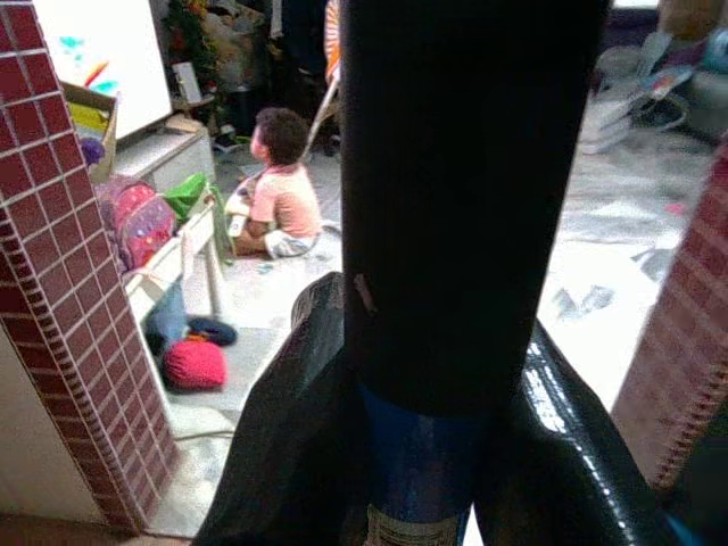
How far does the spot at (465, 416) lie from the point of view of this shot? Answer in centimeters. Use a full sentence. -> The spot at (465, 416) lies at roughly 6.0 cm from the camera.
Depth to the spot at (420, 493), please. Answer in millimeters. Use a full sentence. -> The spot at (420, 493) appears at a camera distance of 67 mm.
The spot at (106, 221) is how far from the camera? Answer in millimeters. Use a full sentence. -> The spot at (106, 221) lies at roughly 898 mm from the camera.
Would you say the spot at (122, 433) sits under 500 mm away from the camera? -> No.
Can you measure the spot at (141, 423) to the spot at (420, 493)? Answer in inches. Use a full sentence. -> Between the spot at (141, 423) and the spot at (420, 493), the distance is 36.9 in.
